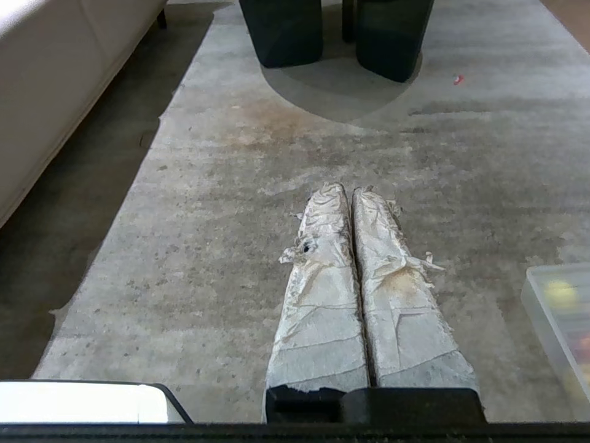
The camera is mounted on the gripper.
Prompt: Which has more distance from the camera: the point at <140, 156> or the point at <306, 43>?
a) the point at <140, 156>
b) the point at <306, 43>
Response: b

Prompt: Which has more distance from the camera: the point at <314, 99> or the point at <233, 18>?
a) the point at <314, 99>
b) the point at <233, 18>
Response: b

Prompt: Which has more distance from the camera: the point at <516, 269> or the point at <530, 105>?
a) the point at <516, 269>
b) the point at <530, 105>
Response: b

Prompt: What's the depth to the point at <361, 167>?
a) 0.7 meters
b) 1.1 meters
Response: b

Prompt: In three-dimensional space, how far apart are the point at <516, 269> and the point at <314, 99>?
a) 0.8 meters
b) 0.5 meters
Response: a

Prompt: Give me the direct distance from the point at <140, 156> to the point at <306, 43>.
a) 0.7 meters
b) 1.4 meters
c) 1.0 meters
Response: a

